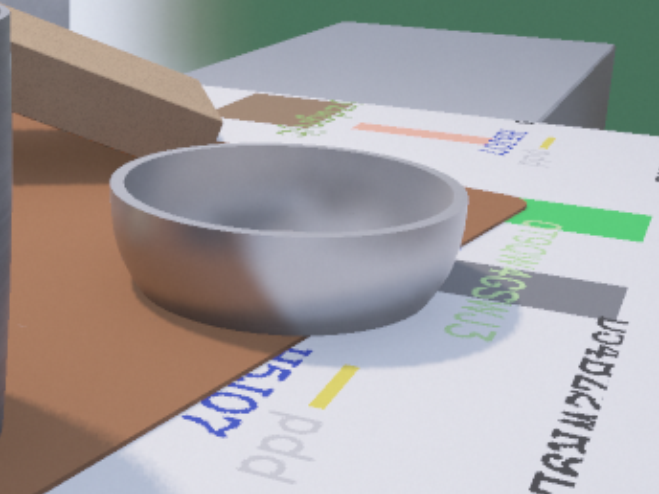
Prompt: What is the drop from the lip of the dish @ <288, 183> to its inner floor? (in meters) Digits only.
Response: 0.028

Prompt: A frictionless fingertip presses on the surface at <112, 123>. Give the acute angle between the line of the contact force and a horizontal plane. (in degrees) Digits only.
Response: 0

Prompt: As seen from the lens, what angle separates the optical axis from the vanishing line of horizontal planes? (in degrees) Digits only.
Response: 18

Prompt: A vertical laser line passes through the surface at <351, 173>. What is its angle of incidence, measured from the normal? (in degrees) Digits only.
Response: 87

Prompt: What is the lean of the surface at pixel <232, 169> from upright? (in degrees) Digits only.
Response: 4

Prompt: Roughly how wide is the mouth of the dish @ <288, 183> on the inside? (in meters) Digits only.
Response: 0.097

